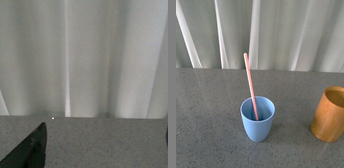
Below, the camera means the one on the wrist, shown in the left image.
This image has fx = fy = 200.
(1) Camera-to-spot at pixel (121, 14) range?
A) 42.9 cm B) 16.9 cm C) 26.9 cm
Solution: A) 42.9 cm
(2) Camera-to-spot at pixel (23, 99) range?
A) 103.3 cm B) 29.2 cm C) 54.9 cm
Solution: C) 54.9 cm
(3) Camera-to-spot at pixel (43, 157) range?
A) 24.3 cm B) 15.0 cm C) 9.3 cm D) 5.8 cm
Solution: C) 9.3 cm
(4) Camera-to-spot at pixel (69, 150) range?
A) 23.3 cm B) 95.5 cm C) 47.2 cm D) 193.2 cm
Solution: C) 47.2 cm
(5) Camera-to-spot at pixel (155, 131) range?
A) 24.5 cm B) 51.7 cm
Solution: B) 51.7 cm
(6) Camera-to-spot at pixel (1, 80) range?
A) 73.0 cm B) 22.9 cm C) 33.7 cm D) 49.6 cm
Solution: D) 49.6 cm
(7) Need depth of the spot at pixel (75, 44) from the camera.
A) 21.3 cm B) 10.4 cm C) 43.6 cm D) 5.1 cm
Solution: C) 43.6 cm
